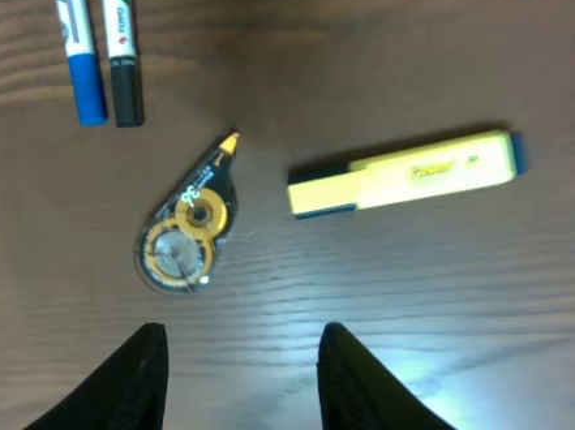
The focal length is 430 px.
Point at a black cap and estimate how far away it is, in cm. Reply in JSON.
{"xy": [124, 64], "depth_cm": 23.1}
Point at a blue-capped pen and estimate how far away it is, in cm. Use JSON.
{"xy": [86, 65], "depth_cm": 23.6}
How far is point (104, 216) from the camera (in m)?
0.256
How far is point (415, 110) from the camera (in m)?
0.222
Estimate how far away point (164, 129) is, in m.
0.245
